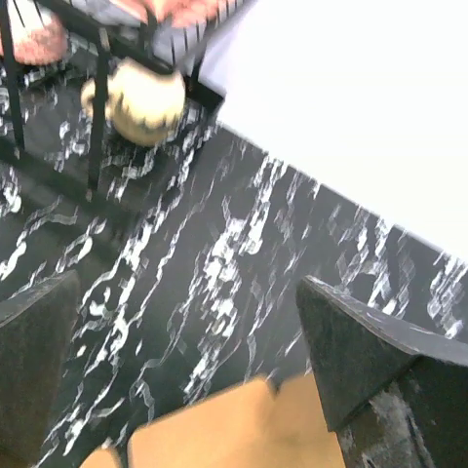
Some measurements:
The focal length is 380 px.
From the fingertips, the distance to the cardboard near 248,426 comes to 31.4 centimetres.
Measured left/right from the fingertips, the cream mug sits 6.1 centimetres left.
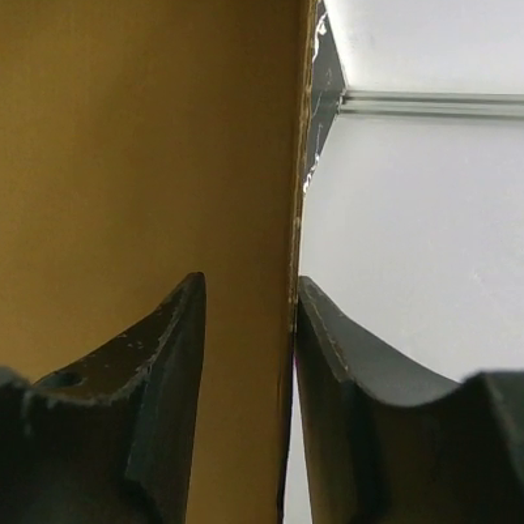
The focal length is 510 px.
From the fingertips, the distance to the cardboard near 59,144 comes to 10.1 centimetres.
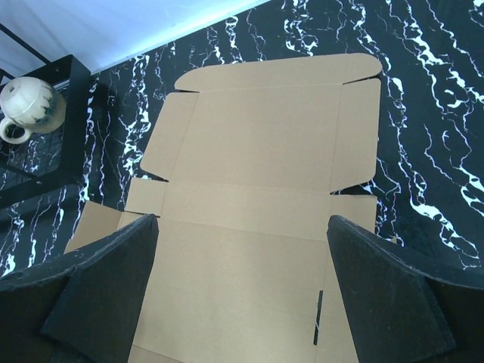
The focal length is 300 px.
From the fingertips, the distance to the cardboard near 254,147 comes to 31.9 centimetres.
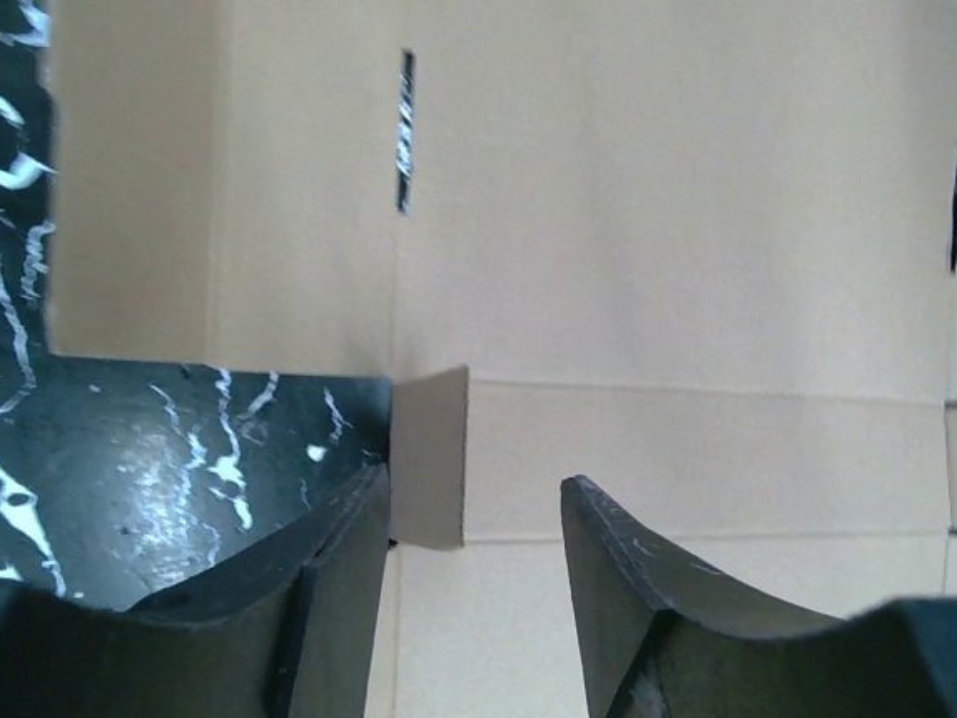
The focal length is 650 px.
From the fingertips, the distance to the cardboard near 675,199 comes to 17.5 centimetres.
